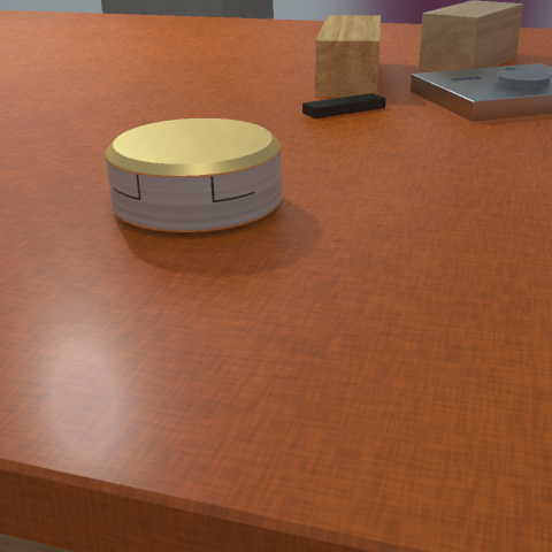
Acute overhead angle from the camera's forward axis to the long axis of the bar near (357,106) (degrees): 64 deg
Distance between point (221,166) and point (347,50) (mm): 275 millimeters
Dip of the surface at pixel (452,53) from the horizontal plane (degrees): 90 deg
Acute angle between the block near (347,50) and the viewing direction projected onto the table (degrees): 8 deg
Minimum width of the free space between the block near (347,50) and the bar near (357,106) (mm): 17 millimeters
